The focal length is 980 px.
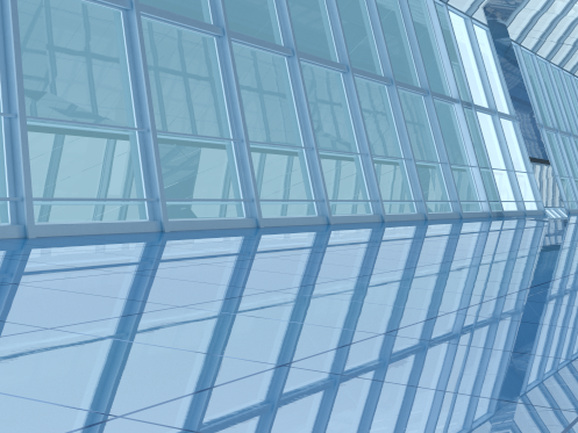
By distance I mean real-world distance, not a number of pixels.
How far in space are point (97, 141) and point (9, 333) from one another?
128 feet

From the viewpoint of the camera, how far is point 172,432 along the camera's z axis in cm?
284

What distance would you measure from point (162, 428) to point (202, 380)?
24.8 inches

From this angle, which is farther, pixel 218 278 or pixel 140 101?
pixel 140 101

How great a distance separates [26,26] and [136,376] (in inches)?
1747

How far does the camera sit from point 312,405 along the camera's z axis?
3240 millimetres

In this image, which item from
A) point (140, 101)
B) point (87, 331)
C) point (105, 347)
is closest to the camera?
point (105, 347)

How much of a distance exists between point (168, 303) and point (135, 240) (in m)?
3.82

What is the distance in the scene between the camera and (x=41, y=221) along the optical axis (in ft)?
145

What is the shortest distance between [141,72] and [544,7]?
10976 mm

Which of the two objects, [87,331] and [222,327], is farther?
[222,327]

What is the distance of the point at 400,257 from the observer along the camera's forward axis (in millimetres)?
9055

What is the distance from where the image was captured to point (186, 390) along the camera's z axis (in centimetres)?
333

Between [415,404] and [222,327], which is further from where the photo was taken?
[222,327]

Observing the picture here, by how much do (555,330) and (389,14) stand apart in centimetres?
3409

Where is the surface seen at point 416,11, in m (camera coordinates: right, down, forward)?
(5.15, -7.77, 39.57)

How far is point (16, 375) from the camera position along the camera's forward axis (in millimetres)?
3377

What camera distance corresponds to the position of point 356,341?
4.44m

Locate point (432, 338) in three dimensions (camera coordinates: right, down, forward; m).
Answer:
(0.61, 0.47, 4.66)

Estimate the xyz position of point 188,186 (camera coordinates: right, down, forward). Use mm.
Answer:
(-3696, -1096, 38714)

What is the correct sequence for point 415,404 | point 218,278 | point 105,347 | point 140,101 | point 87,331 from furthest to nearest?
point 140,101
point 218,278
point 87,331
point 105,347
point 415,404

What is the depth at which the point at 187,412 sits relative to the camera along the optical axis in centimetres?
305

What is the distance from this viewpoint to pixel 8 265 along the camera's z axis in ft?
21.1
